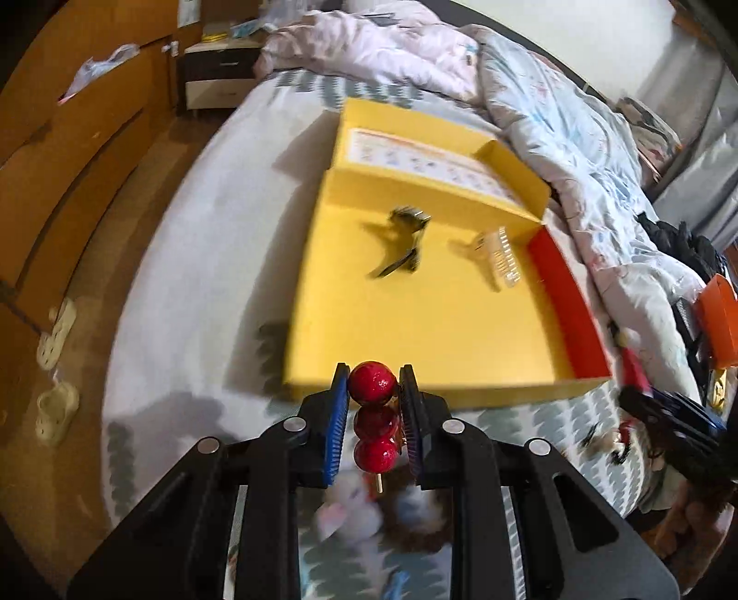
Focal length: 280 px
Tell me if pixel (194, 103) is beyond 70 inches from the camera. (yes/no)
no
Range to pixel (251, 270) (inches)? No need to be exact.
approximately 10 inches
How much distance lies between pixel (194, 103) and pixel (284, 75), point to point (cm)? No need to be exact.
approximately 85 centimeters
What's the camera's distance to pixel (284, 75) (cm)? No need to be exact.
approximately 59 centimeters
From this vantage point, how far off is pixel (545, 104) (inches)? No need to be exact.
approximately 30 inches
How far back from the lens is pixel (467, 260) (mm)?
approximately 340 millimeters
